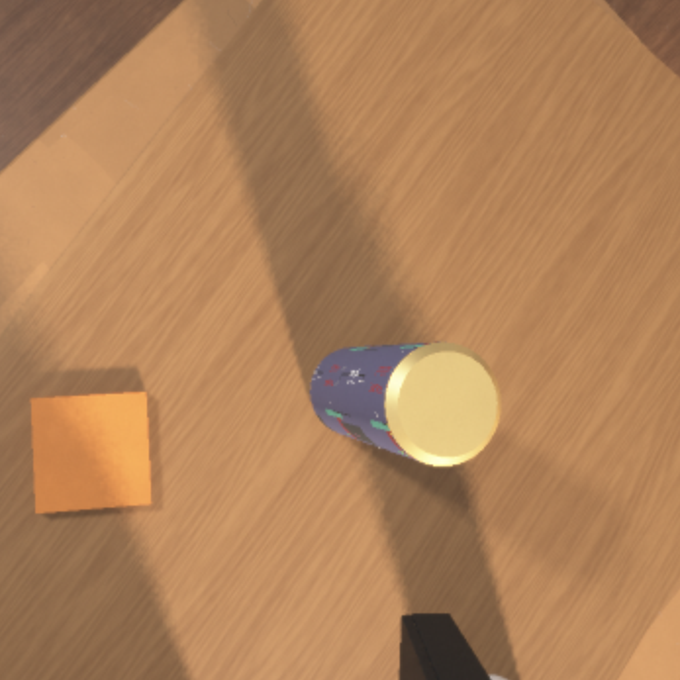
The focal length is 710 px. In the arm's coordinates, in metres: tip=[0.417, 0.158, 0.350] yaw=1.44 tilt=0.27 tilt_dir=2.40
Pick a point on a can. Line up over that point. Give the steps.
Can: pixel (410, 398)
Going straight down, the gripper lands at: (146, 460)
Error right in the image ≈ 0.106 m
Error up in the image ≈ 0.039 m
Image right, in the arm's axes = (cos(yaw), sin(yaw)) = (cos(1.44), sin(1.44)) = (0.130, 0.991)
Image up, in the arm's axes = (-sin(yaw), cos(yaw)) = (-0.991, 0.130)
Move = error right × image right + error up × image up = 0.106 × (0.130, 0.991) + 0.039 × (-0.991, 0.130) = (-0.025, 0.110) m
Target = tip + move = (0.417, 0.158) + (-0.025, 0.110) = (0.392, 0.268) m
Distance to move = √((-0.025)² + 0.110²) = 0.113 m
Already lined up (within 0.02 m)? 0.113 ≥ 0.02, so no
